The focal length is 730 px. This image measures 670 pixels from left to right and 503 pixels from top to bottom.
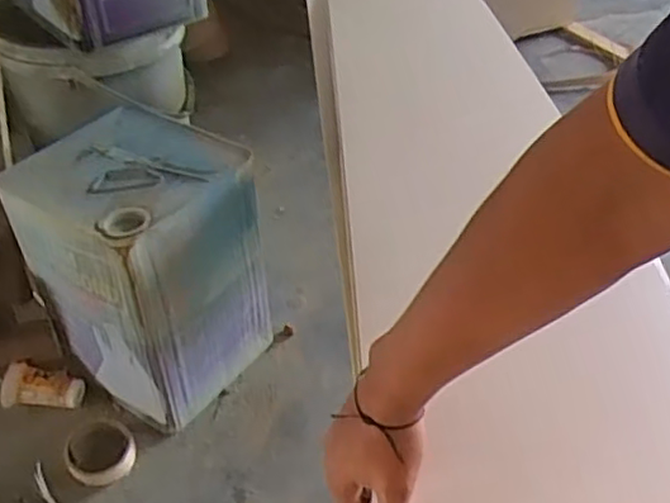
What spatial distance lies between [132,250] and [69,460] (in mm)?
346

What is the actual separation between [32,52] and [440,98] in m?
0.666

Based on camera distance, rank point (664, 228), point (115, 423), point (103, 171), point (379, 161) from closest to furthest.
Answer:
point (664, 228)
point (103, 171)
point (115, 423)
point (379, 161)

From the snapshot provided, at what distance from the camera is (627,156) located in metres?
0.322

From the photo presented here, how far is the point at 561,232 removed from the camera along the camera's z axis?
35.8 cm

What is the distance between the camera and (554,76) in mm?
1776

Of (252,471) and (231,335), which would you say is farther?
(231,335)

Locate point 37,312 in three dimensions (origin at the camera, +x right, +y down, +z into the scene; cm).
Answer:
(-41.7, 8.5, 105.6)

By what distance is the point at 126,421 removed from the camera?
104.7cm

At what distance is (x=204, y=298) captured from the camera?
991 millimetres

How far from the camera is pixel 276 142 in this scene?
150.7 cm

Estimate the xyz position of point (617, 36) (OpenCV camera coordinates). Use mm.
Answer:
(769, -586, 1955)

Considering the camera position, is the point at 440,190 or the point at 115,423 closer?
the point at 115,423

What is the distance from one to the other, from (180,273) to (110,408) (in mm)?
287

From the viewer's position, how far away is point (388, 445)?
0.503 metres

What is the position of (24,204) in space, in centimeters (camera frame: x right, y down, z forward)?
(-36.9, -5.6, 89.9)

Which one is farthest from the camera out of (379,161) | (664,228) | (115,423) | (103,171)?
(379,161)

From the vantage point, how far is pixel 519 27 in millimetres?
2252

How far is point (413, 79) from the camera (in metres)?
1.273

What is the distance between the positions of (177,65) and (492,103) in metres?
0.571

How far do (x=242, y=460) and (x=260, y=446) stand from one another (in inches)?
1.15

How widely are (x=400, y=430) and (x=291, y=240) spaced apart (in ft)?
3.136

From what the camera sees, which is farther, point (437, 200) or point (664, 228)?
point (437, 200)
